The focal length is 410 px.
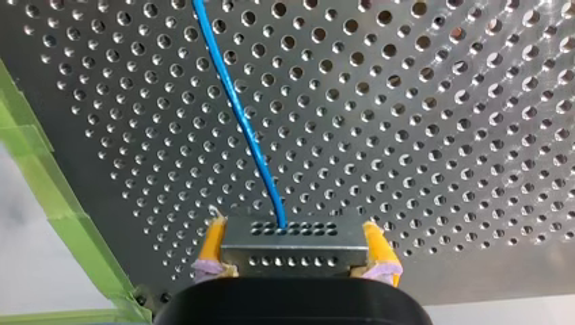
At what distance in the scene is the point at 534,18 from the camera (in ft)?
0.770

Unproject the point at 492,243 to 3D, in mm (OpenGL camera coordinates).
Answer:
(162, -55, -326)

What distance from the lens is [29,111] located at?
0.315 metres

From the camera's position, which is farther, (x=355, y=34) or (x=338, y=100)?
(x=338, y=100)

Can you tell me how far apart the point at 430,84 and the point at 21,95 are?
0.296 meters

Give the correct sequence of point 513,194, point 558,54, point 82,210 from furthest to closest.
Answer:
point 82,210 > point 513,194 > point 558,54

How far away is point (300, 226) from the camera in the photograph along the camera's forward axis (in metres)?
0.122

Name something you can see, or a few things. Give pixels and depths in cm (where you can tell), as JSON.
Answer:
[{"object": "cable", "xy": [239, 107]}, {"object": "connector", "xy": [288, 247], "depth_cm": 11.5}]

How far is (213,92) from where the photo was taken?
0.288 metres

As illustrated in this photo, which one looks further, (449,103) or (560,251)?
(560,251)

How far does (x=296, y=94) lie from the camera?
278mm

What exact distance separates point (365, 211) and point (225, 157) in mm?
118

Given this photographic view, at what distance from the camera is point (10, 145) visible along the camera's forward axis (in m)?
0.336

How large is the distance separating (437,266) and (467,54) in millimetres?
180

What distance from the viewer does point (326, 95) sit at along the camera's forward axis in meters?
0.276

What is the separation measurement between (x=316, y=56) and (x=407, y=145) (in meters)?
0.090

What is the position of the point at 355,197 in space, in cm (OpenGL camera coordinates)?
(5.2, -1.8, -31.8)

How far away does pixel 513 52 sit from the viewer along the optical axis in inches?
9.69
